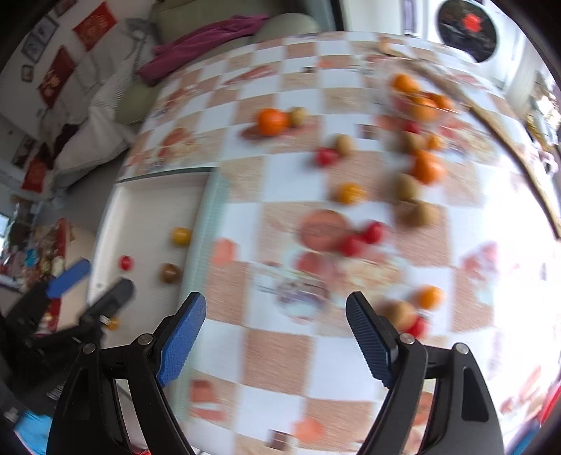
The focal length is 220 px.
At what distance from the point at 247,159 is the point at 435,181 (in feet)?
0.700

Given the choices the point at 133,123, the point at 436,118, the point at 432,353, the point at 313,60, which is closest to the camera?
the point at 432,353

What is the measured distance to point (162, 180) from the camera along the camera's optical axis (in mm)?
253

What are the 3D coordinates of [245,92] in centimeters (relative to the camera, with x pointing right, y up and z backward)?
(-4.9, 24.2, -29.5)

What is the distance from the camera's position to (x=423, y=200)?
0.178m

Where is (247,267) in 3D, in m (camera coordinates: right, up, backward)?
(-0.028, -0.028, -0.209)

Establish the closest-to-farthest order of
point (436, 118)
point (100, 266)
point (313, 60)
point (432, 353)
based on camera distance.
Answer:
point (432, 353) → point (436, 118) → point (100, 266) → point (313, 60)

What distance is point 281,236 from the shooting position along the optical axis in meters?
0.209

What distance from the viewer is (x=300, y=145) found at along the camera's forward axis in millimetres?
234

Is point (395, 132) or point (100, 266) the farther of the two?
point (100, 266)

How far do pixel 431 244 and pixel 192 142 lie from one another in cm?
34.0

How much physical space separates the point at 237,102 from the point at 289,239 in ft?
0.816

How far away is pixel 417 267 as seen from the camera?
164 mm

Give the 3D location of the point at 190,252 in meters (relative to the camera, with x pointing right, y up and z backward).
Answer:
(-0.084, -0.013, -0.199)

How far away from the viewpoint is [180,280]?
22.0 centimetres

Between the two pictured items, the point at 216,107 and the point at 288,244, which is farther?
the point at 216,107

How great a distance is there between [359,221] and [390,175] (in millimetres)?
63

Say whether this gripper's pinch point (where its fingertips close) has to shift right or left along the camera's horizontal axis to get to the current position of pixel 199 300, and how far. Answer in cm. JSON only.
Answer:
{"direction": "left", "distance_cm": 4.2}

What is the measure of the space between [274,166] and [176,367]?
21.7 centimetres

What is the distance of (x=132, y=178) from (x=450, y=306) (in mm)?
425

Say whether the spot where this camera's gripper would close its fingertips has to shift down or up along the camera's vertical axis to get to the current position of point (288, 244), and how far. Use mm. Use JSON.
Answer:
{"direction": "up", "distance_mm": 31}

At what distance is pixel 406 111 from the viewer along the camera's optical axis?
0.606 ft

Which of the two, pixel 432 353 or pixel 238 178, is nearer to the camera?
pixel 432 353

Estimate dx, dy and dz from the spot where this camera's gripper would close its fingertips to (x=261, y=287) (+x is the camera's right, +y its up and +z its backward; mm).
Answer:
(-14, -10, -71)

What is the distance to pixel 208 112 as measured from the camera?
1.003 ft

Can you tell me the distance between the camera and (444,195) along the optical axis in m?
0.172

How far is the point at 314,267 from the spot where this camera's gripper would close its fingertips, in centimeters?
7.2
